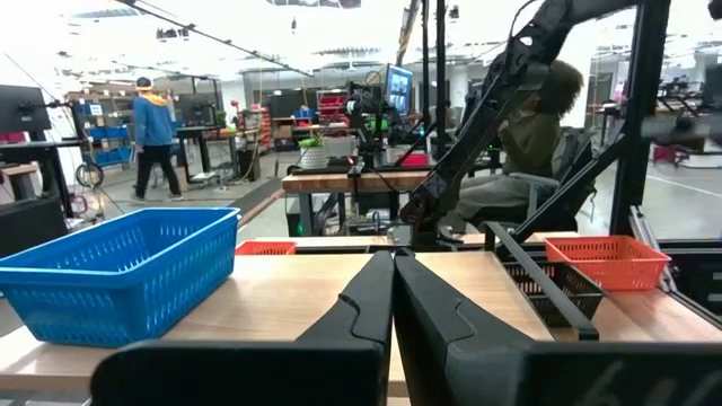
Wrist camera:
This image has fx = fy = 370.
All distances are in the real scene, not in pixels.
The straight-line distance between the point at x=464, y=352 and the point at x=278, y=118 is 195.2 inches.
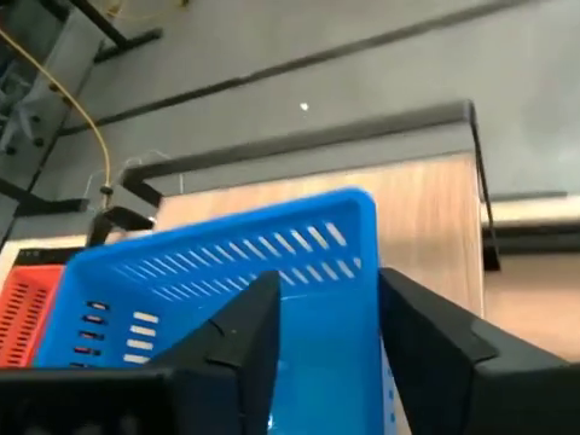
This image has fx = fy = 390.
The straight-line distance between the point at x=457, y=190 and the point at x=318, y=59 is 68.9 inches.
